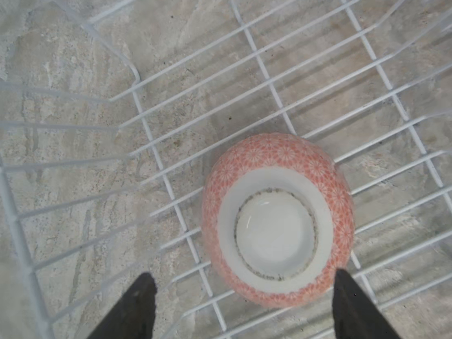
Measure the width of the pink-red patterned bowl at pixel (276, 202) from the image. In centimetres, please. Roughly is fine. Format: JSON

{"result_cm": 9}

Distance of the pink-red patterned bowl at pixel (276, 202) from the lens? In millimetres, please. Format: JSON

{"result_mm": 156}

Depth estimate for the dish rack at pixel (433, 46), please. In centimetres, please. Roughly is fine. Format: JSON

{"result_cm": 23}

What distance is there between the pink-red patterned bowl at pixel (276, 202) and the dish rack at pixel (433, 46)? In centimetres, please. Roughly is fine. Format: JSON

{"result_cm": 20}

